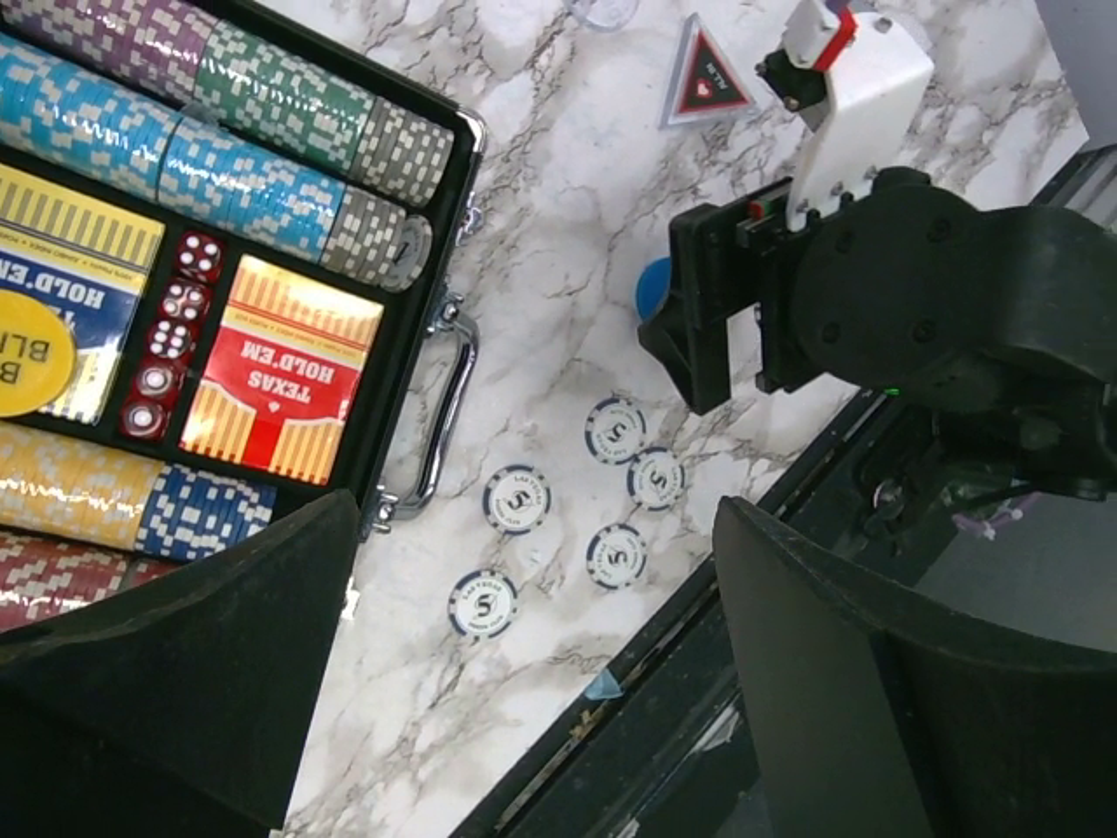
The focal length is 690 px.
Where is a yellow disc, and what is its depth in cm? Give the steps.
Location: (37, 341)
Edges: (38, 302), (38, 409)
Span in the image = 409 − 302 = 107 px
Real span ≈ 4.3 cm
Depth = focal length × real span / span in the image = 690 × 4.3 / 107 = 27.7 cm
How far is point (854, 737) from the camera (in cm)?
7.9
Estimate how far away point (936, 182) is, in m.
0.508
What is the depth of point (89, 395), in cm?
28.5
